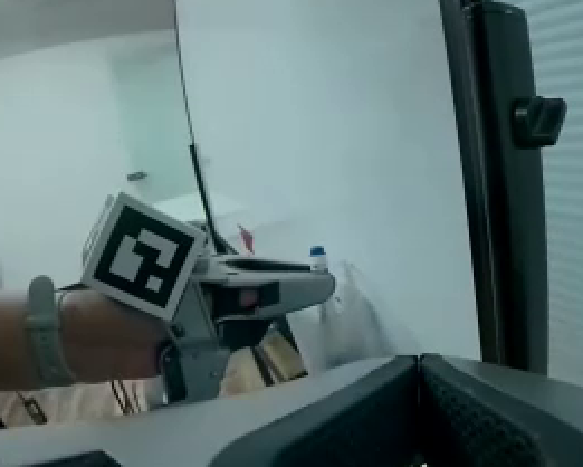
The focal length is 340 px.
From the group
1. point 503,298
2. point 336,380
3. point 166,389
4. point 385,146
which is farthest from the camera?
point 166,389

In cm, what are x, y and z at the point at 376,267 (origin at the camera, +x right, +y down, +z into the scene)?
(7.2, 3.0, 29.2)

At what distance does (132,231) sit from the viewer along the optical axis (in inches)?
9.03

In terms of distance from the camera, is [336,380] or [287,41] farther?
[287,41]

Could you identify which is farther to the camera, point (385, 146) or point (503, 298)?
point (385, 146)

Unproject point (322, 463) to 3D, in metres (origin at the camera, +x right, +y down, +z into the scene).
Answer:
(0.004, 0.053, 0.074)

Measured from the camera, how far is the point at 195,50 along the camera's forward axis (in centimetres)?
86.3

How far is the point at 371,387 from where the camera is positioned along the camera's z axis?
0.089 meters

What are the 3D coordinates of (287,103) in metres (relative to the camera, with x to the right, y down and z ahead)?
(-0.011, -0.143, 0.374)

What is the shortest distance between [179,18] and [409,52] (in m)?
1.182

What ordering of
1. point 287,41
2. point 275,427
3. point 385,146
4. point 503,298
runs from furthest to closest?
point 287,41, point 385,146, point 503,298, point 275,427

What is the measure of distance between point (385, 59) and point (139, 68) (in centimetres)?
378.2

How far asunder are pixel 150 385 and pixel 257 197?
36.5 cm

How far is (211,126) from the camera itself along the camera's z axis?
855 millimetres

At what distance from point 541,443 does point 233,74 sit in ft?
1.996

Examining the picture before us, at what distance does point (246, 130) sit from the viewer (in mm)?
554

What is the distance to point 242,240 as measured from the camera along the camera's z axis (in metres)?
0.854

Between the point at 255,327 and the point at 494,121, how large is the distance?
284 mm

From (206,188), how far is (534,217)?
1179 millimetres

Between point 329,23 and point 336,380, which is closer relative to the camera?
point 336,380

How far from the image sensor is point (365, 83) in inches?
8.98

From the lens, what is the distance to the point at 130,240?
22.9cm

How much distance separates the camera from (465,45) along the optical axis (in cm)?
12.3
